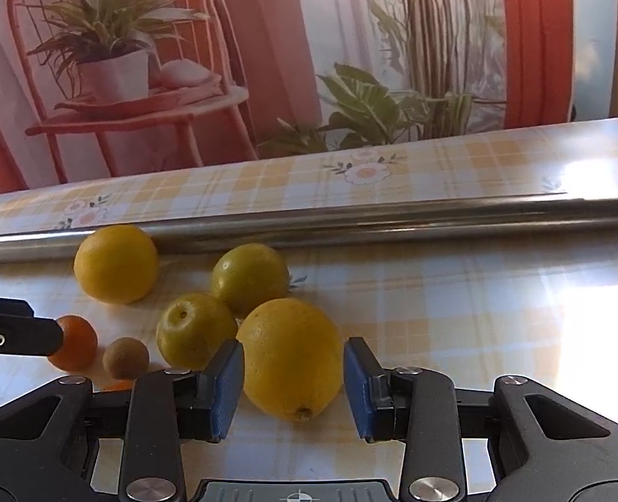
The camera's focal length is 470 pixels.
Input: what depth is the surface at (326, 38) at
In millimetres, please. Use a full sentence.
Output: In camera coordinates, the surface at (326, 38) has a depth of 642 mm.
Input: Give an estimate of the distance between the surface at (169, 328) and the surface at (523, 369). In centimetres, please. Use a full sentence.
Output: The straight-line distance between the surface at (169, 328) and the surface at (523, 369) is 19.2 cm.
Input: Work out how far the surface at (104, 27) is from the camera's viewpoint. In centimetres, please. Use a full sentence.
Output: From the lens, the surface at (104, 27) is about 66.5 cm away.
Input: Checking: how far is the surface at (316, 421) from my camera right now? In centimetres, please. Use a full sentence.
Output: The distance from the camera to the surface at (316, 421) is 23.8 cm.
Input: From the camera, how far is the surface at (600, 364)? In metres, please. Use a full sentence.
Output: Looking through the camera, the surface at (600, 364) is about 0.224 m away.
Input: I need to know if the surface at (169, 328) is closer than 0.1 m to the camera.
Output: no
